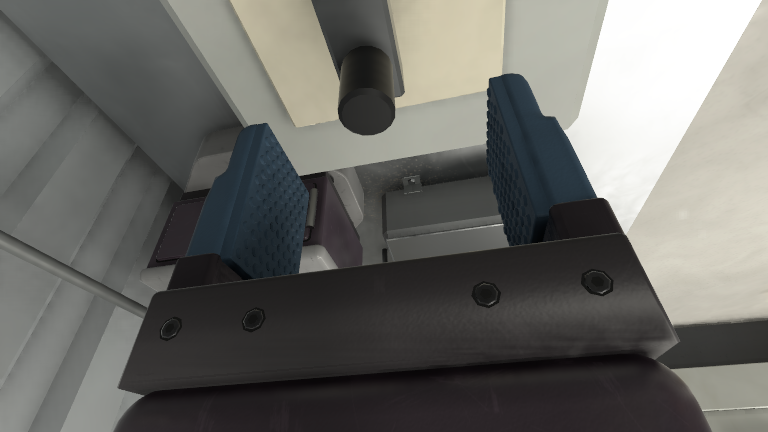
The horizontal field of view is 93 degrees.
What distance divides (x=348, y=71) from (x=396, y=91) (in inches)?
1.39

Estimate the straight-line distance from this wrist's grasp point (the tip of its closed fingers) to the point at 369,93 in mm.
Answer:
26

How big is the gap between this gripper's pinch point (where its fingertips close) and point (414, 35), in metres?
0.14

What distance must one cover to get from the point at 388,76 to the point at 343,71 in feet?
0.07

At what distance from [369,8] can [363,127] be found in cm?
4.8

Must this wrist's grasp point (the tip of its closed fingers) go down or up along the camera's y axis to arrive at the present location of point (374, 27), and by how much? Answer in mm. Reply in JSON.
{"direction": "up", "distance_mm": 55}

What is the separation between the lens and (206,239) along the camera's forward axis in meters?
0.09

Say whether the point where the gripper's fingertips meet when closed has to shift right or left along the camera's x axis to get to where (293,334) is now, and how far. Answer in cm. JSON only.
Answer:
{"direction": "left", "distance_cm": 1.7}

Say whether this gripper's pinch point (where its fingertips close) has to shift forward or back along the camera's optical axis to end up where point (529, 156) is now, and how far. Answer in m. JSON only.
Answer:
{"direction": "back", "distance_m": 0.042}

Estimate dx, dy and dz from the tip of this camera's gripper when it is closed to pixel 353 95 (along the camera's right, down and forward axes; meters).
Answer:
(-0.012, -0.021, 0.012)

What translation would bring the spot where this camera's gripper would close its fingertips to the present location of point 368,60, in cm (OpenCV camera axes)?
(-0.7, -4.0, 2.3)

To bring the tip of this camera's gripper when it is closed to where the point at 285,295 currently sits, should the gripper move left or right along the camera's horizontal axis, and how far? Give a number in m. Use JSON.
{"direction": "left", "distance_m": 0.019}

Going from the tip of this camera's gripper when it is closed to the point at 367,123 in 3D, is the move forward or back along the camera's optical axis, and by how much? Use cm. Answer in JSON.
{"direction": "forward", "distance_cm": 2.3}

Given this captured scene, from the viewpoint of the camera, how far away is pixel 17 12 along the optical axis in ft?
1.09

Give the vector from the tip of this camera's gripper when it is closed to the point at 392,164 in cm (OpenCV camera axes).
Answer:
(1.1, -4.6, 37.3)

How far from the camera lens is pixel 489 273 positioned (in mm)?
64

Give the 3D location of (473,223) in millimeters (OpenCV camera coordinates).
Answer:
(118, 10, 478)

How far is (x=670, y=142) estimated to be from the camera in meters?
0.48

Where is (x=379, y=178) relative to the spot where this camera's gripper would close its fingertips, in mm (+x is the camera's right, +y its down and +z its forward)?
(-7, -29, 395)

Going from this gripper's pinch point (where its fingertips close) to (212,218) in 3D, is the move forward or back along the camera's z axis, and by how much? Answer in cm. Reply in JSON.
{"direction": "back", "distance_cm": 3.2}
